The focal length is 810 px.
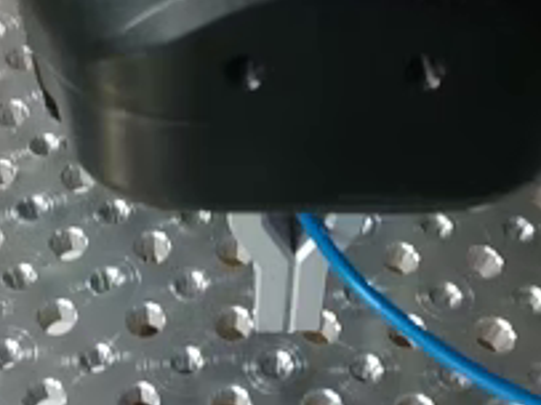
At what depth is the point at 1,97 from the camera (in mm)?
218

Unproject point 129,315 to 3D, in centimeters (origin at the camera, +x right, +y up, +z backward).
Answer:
(-3.3, -2.6, -18.5)

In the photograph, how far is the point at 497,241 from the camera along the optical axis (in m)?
0.205

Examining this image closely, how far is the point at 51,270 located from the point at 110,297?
0.016m

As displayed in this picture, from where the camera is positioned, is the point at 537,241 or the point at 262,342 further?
the point at 537,241

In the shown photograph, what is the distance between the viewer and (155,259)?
0.649ft

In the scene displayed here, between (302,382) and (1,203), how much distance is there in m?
0.086

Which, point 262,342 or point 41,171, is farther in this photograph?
point 41,171

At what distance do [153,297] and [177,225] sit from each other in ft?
0.069

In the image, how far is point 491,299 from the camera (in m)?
0.194

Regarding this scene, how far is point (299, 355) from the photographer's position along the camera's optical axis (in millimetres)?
182

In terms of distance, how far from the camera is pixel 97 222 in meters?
0.198

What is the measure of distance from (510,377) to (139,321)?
8.6 cm

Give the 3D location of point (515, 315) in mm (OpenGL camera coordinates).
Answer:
(58, -27, -193)

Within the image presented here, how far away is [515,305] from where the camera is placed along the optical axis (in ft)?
0.637

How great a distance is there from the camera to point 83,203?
201 mm
